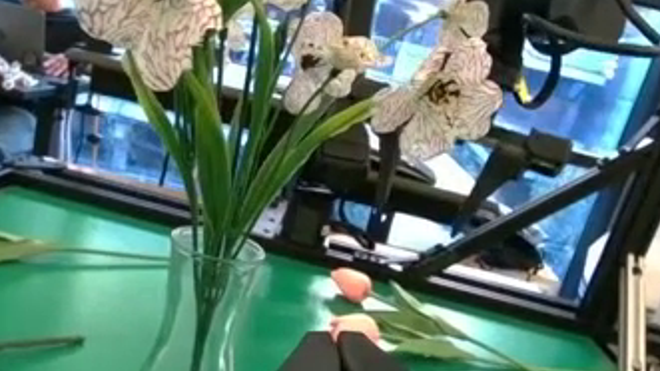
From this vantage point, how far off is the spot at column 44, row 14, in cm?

~232.8 cm

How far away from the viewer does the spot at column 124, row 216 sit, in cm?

~76.6 cm

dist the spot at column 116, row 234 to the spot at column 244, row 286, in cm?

~43.7 cm

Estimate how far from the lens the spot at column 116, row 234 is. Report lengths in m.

~0.703 m

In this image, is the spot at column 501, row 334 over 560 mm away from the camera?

yes

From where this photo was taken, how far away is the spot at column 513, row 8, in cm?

~52.8 cm

